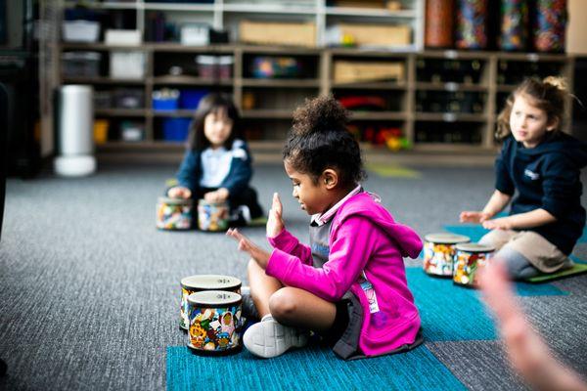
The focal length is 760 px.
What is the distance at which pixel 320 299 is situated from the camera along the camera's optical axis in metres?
1.74

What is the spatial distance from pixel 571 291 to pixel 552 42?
443cm

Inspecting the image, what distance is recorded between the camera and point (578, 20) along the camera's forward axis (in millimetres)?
7910

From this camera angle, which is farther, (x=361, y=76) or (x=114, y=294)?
(x=361, y=76)

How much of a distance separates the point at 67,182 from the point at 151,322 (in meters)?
3.05

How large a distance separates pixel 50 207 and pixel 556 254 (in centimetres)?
251

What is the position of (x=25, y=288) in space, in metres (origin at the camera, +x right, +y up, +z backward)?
(-0.82, -0.29, -2.34)

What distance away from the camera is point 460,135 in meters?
6.67

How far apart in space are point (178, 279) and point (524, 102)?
1.30m

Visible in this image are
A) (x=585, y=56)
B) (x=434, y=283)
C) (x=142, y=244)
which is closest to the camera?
(x=434, y=283)

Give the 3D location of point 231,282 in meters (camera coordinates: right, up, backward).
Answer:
(-0.16, -0.22, -1.95)

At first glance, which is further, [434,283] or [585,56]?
[585,56]

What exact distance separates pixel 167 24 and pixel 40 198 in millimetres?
2624

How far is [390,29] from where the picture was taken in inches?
252

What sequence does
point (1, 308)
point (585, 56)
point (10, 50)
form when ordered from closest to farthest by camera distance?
1. point (1, 308)
2. point (10, 50)
3. point (585, 56)

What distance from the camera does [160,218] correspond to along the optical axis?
339 cm

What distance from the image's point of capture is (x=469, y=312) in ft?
7.23

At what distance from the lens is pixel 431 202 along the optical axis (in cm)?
430

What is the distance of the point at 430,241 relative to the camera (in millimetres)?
2625

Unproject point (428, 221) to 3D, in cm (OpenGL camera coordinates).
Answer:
(65, -13, -369)

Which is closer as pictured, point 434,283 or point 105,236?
point 434,283

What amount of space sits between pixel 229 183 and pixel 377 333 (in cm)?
178

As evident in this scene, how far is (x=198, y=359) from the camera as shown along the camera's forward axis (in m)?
1.78
